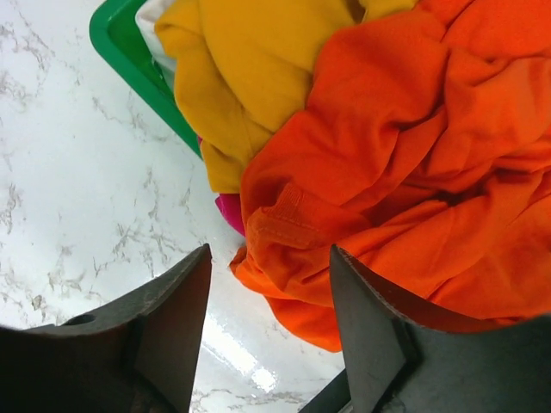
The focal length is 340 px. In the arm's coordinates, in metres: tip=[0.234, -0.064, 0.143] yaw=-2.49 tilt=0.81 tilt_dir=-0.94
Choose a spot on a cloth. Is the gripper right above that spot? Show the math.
Cloth: pixel (411, 163)
Going straight down, the gripper lands at: (269, 247)
Error right in the picture ≈ 0.077 m
Error up in the picture ≈ 0.041 m
Picture right, in the arm's axes = (cos(yaw), sin(yaw)) = (cos(-2.49), sin(-2.49)) = (-0.795, -0.606)
Picture up, in the arm's axes = (-sin(yaw), cos(yaw)) = (0.606, -0.795)
Move = error right × picture right + error up × picture up = 0.077 × (-0.795, -0.606) + 0.041 × (0.606, -0.795) = (-0.036, -0.079) m
Target = tip + move = (0.234, -0.064) + (-0.036, -0.079) = (0.198, -0.143) m
Length of the move = √((-0.036)² + (-0.079)²) = 0.087 m
Lined up (within 0.02 m)? 0.087 ≥ 0.02, so no
